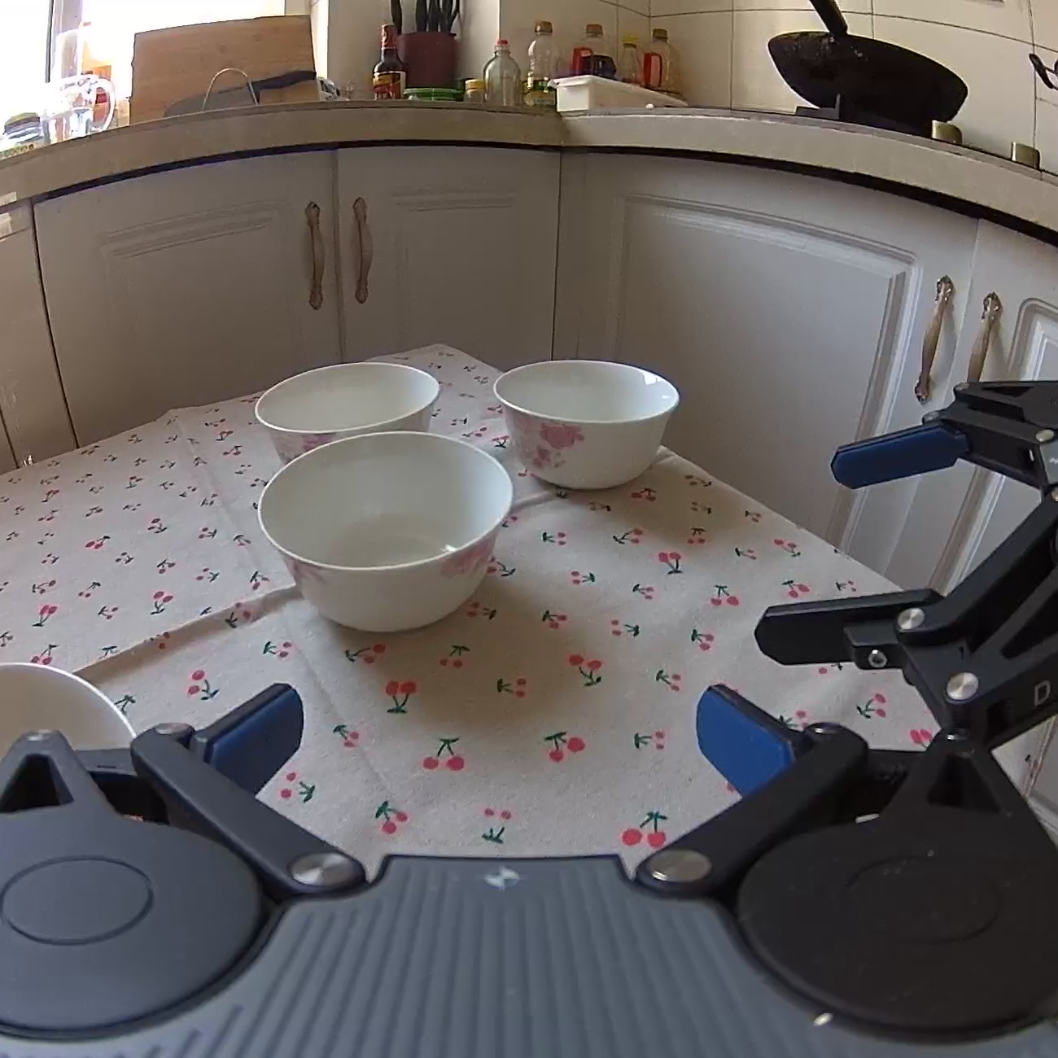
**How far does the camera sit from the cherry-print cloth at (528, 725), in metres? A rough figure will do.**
The depth is 0.22 metres.

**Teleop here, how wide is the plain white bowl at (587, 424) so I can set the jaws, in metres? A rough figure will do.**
Somewhere near 0.09 metres.

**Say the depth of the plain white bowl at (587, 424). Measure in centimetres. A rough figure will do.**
It's 31 centimetres away.

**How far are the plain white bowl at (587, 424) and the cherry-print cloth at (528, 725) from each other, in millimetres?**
About 160 millimetres.

